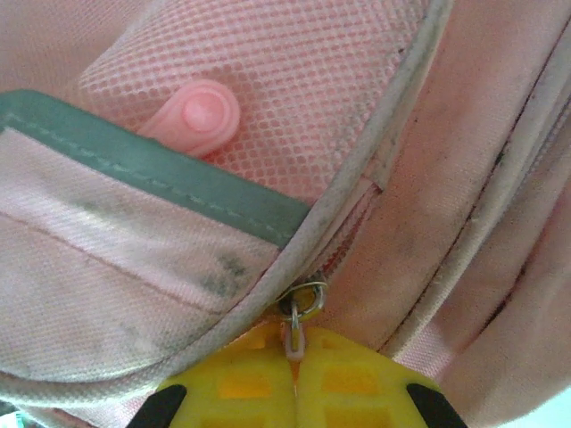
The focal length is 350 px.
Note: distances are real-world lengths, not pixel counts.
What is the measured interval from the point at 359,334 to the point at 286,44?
0.259 ft

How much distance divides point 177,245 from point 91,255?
0.020m

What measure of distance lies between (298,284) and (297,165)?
2.8cm

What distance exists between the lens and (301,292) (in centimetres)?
8.6

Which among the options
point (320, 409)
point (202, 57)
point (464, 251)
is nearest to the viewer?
point (320, 409)

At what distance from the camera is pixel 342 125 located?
78mm

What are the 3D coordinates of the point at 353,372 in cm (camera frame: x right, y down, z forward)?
(1.4, 3.1, 7.0)

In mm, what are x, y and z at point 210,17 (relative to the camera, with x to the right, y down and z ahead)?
(-16, -44, 76)

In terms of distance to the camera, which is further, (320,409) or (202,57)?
(202,57)

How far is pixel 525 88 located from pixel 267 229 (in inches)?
3.15

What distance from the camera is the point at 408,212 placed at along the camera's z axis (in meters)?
0.099

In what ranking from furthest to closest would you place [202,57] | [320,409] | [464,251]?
[464,251] > [202,57] > [320,409]

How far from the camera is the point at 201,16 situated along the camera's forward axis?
77 mm

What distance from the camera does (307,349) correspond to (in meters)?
0.078

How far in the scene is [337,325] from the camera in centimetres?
10.1

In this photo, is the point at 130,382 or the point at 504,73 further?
the point at 504,73

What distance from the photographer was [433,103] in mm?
96

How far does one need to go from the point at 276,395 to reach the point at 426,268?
5.9 centimetres

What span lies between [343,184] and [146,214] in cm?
4.3

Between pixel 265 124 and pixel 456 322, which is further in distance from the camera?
pixel 456 322

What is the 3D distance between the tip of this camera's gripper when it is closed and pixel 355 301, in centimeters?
2.2

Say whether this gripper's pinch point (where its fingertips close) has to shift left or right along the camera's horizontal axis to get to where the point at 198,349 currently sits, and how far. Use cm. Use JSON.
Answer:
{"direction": "left", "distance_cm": 2.0}

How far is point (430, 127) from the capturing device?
97 millimetres

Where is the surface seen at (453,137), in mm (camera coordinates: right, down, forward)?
(46, -22, 96)

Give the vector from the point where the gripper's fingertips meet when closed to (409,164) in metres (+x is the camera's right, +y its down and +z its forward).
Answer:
(0.033, -0.049, 0.005)

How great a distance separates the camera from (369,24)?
0.253 ft
